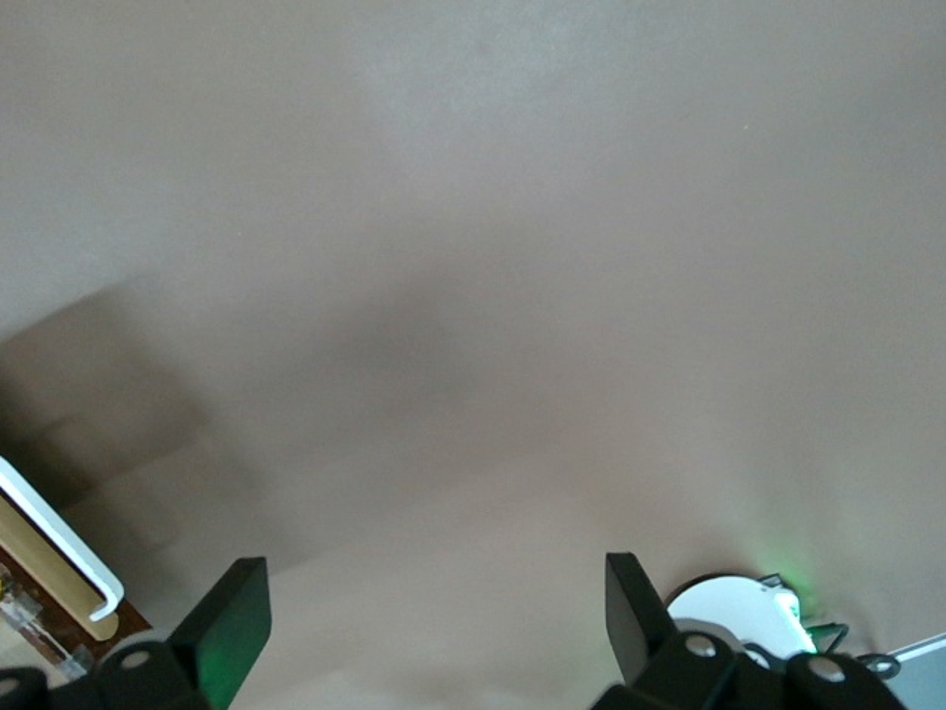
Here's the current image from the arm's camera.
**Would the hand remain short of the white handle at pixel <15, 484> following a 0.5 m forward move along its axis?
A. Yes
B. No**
B.

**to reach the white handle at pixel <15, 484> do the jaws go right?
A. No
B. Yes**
A.

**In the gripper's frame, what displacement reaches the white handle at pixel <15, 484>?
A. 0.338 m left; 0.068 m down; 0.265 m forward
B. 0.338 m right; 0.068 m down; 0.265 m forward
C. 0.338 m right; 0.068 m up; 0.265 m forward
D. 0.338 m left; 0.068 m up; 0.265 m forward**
A.

